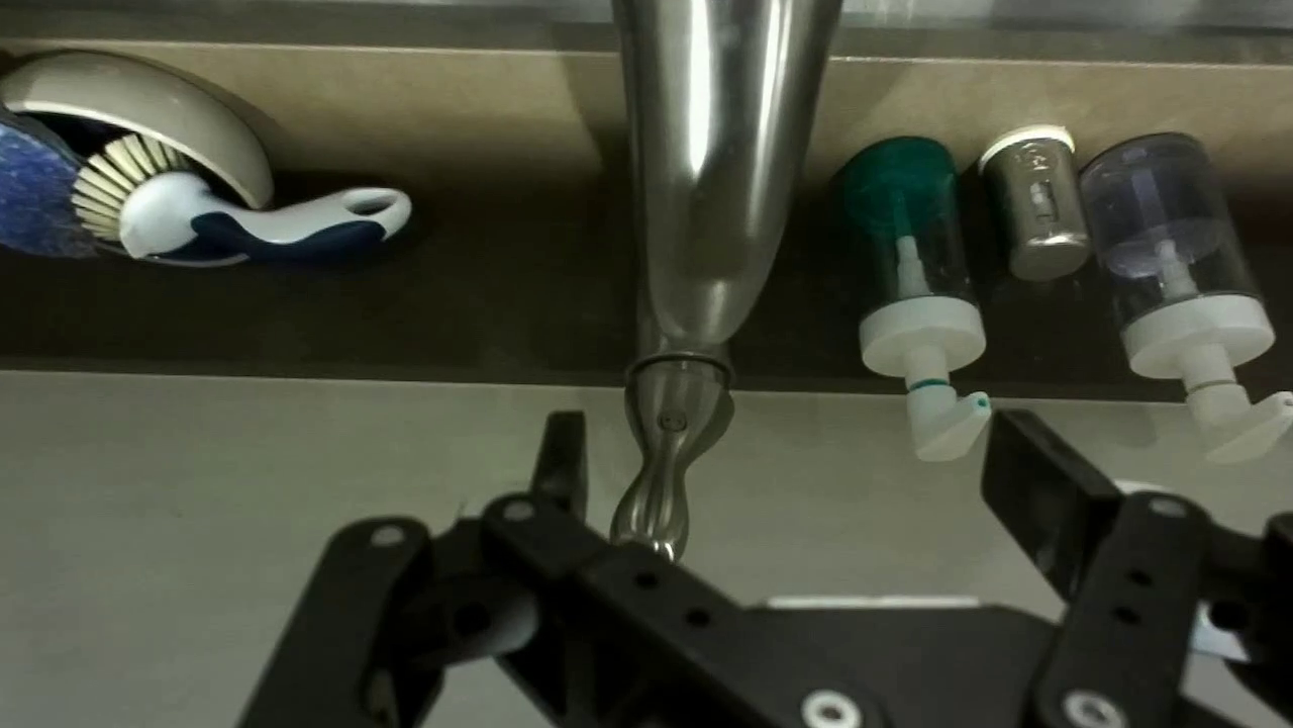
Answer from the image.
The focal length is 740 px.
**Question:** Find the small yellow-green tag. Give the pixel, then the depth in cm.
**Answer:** I can't see the small yellow-green tag here.

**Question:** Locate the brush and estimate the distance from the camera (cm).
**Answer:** (262, 222), 39.0 centimetres

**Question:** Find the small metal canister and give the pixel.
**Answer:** (1036, 201)

